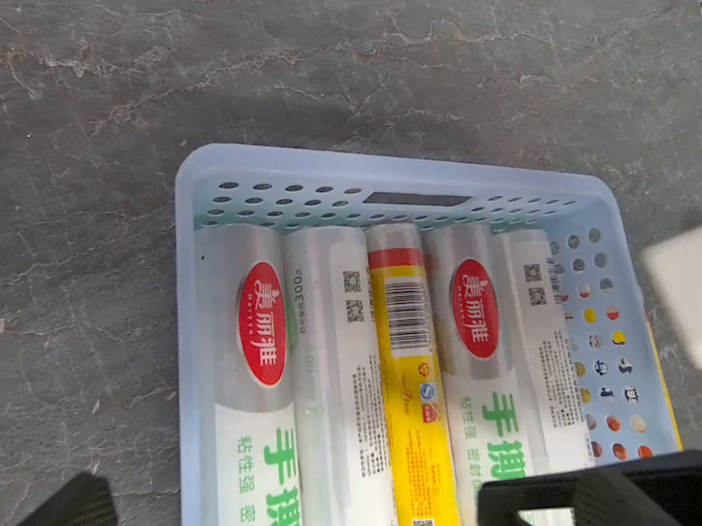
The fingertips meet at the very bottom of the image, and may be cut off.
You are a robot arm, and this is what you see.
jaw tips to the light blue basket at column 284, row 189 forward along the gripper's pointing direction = 14.2 centimeters
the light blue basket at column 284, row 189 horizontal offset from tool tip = left: 2.3 centimeters
